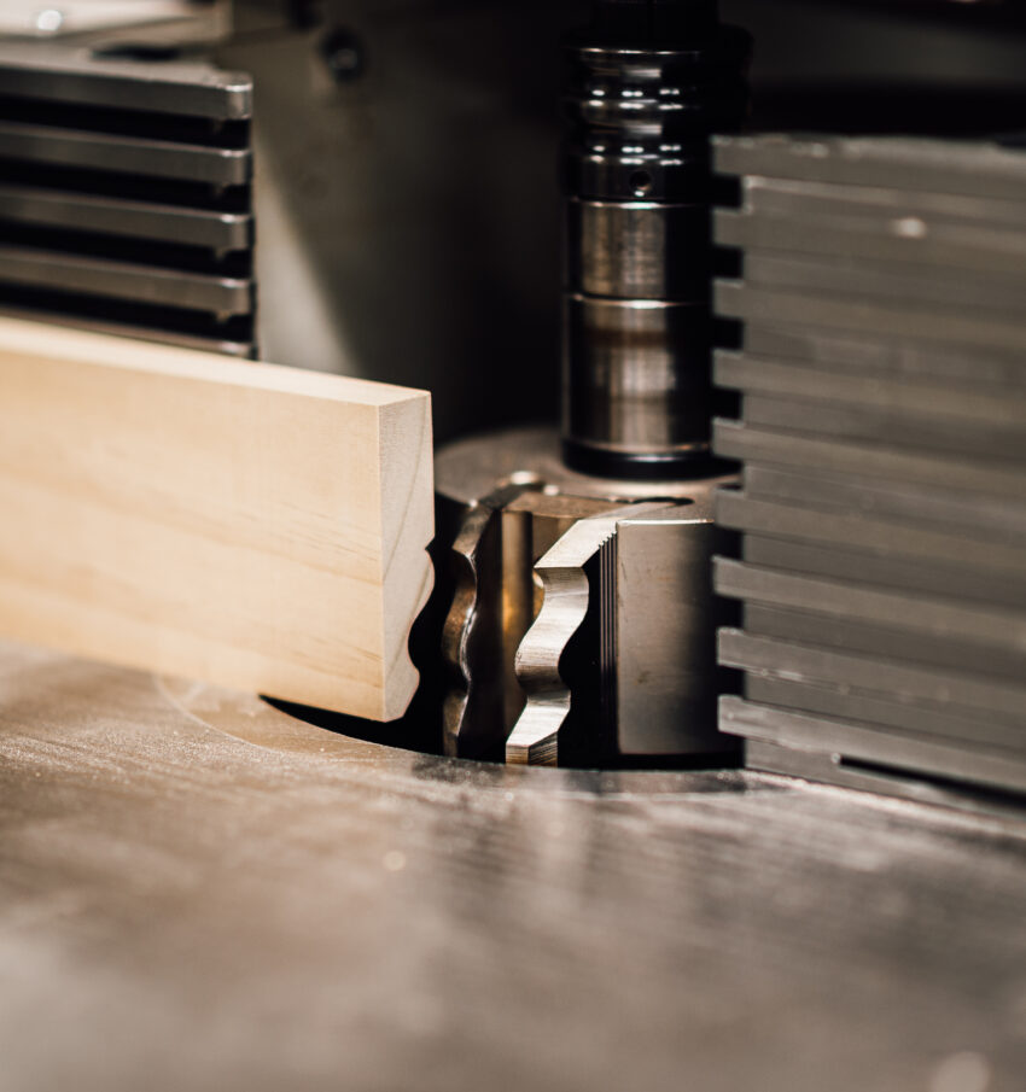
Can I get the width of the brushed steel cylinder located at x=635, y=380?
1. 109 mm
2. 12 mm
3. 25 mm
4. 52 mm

4.

